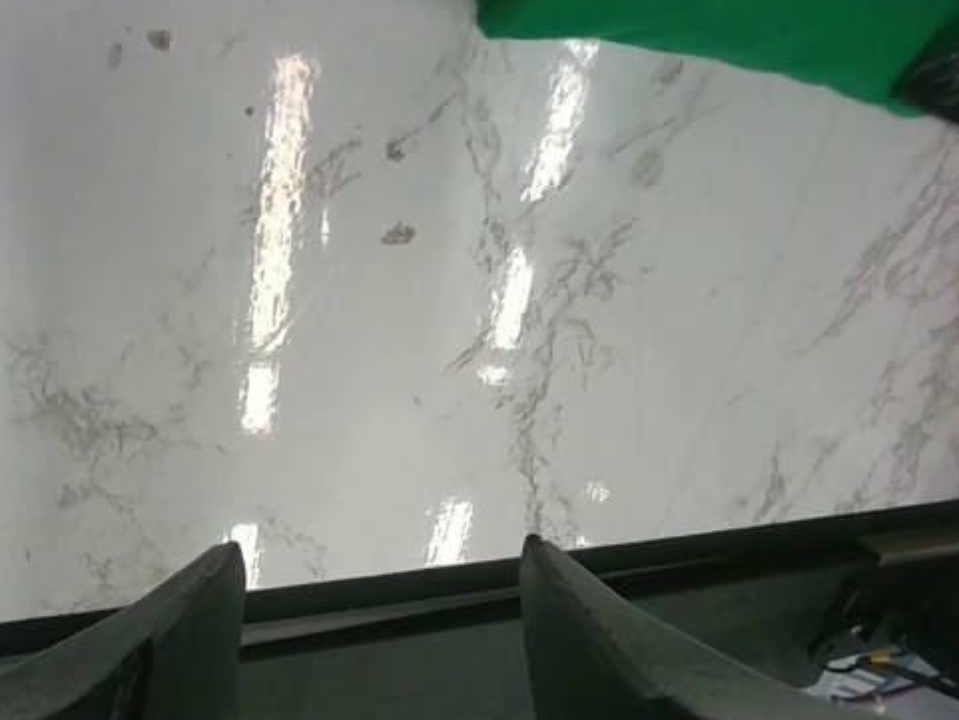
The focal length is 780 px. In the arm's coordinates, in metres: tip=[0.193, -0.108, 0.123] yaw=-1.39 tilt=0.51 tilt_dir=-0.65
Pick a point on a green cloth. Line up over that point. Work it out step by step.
Green cloth: at (848, 36)
Where the gripper would land: (237, 342)
Gap right in the image ≈ 0.193 m
Gap up in the image ≈ 0.081 m
Image right, in the arm's axes = (cos(yaw), sin(yaw)) = (cos(-1.39), sin(-1.39)) = (0.180, -0.984)
Image up, in the arm's axes = (-sin(yaw), cos(yaw)) = (0.984, 0.180)
Move = gap right * image right + gap up * image up = 0.193 * (0.180, -0.984) + 0.081 * (0.984, 0.180) = (0.114, -0.175) m
Target = tip + move = (0.193, -0.108) + (0.114, -0.175) = (0.307, -0.283) m
Length of the move = sqrt(0.114^2 + (-0.175)^2) = 0.209 m
Lined up already (within 0.02 m)? 0.209 >= 0.02, so no
